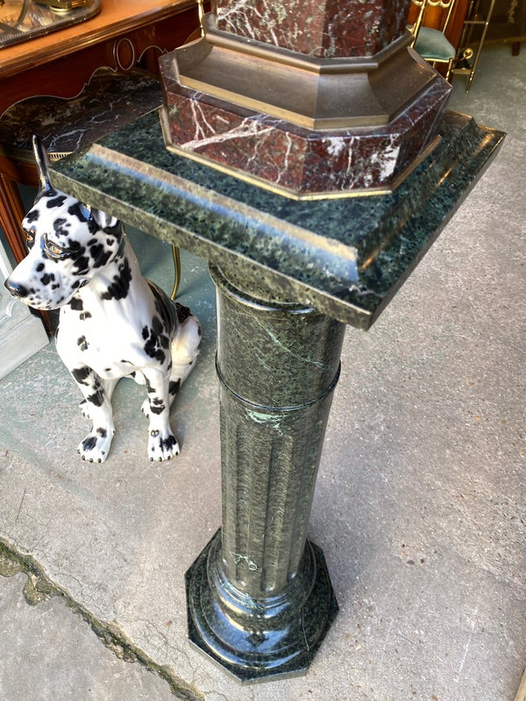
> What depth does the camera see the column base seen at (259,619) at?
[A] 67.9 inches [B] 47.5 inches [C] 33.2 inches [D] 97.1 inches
[A] 67.9 inches
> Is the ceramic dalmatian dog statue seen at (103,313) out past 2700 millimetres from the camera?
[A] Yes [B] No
[B] No
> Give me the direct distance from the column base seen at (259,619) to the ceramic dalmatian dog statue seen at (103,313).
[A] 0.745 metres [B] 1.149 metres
[A] 0.745 metres
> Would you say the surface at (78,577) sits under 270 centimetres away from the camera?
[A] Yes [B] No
[A] Yes
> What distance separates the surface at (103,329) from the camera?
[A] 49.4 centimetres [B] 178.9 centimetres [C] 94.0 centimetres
[B] 178.9 centimetres
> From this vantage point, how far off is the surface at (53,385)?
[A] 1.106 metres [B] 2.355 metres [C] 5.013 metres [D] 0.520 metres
[B] 2.355 metres
